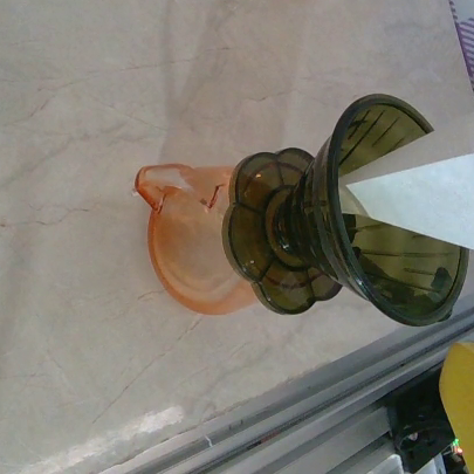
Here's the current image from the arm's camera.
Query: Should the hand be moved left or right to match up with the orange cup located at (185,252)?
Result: Left
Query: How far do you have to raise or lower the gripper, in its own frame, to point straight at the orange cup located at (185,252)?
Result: Down: 9.9 centimetres
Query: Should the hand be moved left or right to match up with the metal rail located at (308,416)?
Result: Right
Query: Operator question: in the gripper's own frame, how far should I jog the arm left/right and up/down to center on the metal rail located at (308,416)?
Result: Right: 8.1 centimetres and down: 24.8 centimetres
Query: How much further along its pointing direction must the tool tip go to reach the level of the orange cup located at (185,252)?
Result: Around 19.5 centimetres
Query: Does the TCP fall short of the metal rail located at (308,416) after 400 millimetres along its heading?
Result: No
